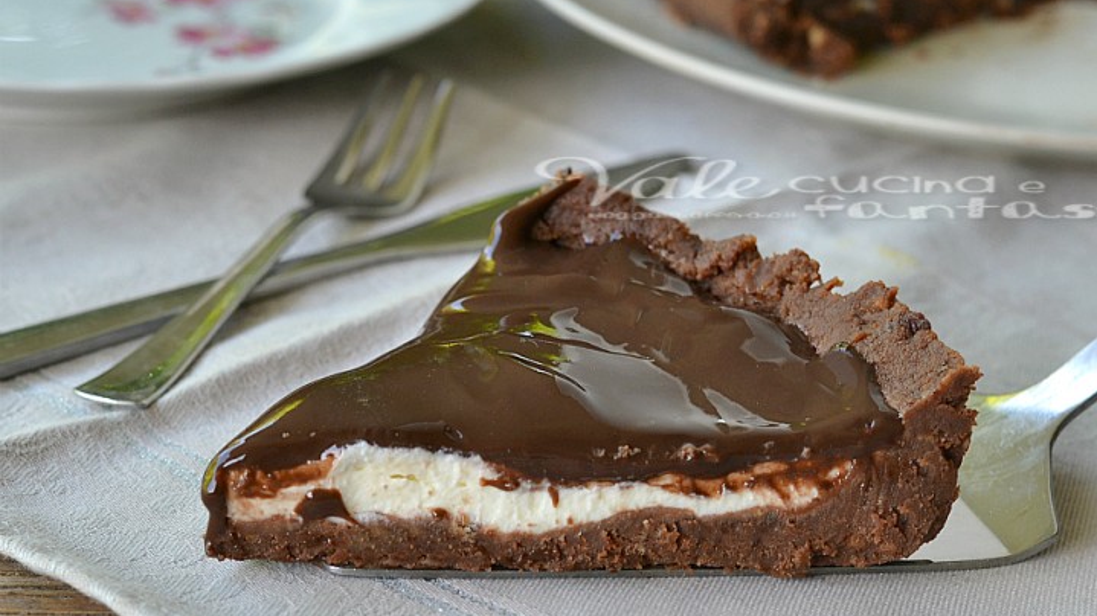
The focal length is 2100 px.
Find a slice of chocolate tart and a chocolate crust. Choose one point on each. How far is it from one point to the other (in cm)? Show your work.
Slice of chocolate tart: pixel (612, 417), depth ~ 32.1 cm
Chocolate crust: pixel (684, 540), depth ~ 32.6 cm
Difference across the image ~ 2.3 cm
Depth difference = 32.6 - 32.1 = 0.5 cm
Straight-line distance = sqrt(difference across the image**2 + depth difference**2) = sqrt(2.3**2 + 0.5**2) = 2.4 cm
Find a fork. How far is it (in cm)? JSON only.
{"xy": [324, 195], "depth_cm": 42.7}
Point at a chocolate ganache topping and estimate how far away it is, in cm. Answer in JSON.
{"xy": [583, 377], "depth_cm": 32.7}
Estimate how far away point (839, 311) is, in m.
0.341
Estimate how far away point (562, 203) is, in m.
0.366
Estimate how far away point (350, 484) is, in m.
0.323
